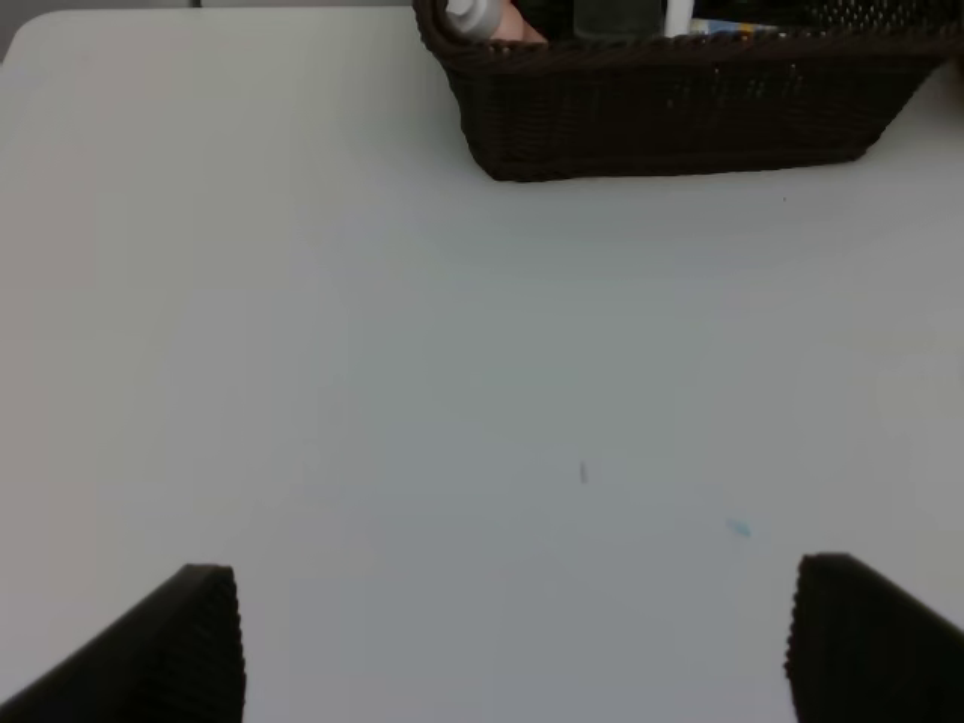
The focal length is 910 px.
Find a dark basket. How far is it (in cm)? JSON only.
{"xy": [802, 94], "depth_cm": 45.4}
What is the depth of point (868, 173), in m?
0.543
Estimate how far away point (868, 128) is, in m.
0.488
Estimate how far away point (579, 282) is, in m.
0.494
